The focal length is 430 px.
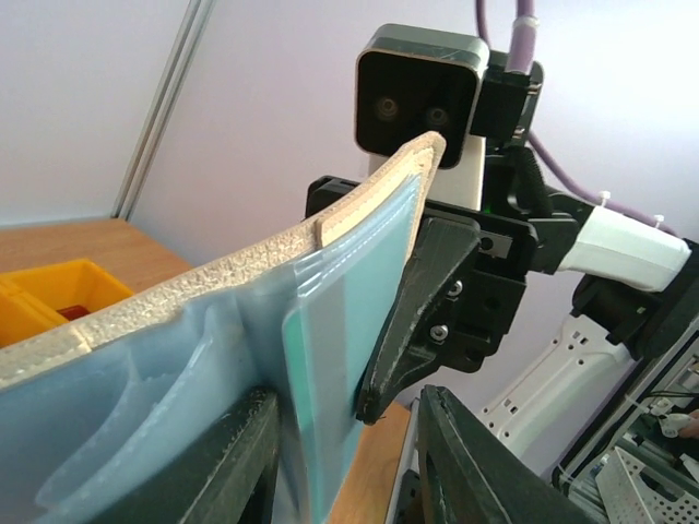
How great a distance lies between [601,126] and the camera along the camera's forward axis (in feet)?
2.150

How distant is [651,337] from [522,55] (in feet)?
1.244

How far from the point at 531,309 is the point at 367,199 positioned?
2.369ft

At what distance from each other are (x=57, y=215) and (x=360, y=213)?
0.866 m

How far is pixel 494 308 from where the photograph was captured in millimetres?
183

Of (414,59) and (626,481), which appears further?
(626,481)

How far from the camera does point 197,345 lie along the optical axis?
7.2 cm

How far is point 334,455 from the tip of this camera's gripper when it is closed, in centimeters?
2.9

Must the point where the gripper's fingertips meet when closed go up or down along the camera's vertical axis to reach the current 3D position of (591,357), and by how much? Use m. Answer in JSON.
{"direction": "down", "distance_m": 0.068}

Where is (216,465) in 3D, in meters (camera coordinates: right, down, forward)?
(-0.019, 0.030, 0.062)

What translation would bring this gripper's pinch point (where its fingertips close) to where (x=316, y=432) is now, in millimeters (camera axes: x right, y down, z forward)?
(-8, 8, 7)

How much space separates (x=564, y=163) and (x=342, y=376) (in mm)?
696

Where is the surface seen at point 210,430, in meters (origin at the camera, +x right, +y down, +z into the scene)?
(-0.023, 0.029, 0.072)

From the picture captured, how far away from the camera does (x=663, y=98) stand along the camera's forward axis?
0.629m

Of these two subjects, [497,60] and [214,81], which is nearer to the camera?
[497,60]

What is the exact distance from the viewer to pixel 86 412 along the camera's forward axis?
62 mm

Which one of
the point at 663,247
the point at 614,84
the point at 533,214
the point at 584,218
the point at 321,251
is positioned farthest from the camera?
the point at 614,84

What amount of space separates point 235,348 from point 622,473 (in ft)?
3.248

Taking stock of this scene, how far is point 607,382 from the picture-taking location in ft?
2.390

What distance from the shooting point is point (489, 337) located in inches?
7.28

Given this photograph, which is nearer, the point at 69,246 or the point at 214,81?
the point at 69,246

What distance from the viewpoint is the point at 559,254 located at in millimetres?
280

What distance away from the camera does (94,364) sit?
0.062 metres

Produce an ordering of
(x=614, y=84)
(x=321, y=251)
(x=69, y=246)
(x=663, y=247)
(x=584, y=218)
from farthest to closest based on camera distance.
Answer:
(x=69, y=246) → (x=614, y=84) → (x=663, y=247) → (x=584, y=218) → (x=321, y=251)

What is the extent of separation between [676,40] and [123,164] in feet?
3.162

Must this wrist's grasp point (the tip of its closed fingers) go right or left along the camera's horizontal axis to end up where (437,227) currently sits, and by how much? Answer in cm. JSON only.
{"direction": "right", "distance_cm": 3.4}

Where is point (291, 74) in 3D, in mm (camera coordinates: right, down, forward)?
(-100, -336, 776)
